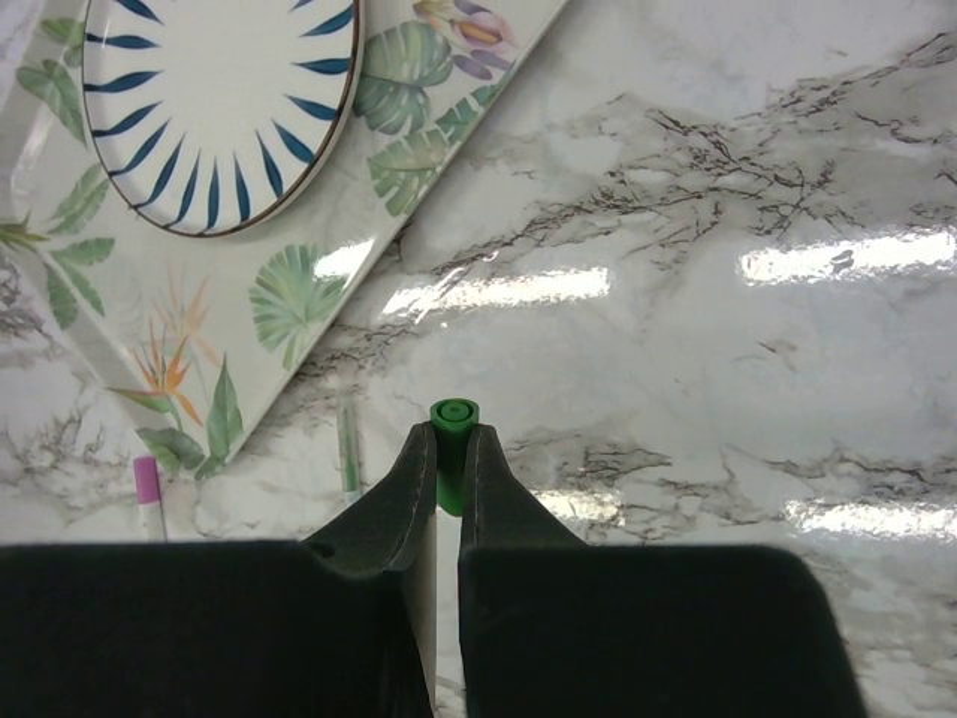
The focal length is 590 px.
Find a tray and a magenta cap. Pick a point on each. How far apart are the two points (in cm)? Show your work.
Tray: pixel (195, 328), depth ≈ 36.6 cm
Magenta cap: pixel (144, 467), depth ≈ 39.1 cm
Gap in the image plane ≈ 10.3 cm
Depth gap = 39.1 − 36.6 = 2.5 cm
Straight-line distance = √(gap in the image plane² + depth gap²) = √(10.3² + 2.5²) = 10.6 cm
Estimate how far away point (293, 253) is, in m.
0.330
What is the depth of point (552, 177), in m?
0.275
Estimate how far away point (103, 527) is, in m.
0.425
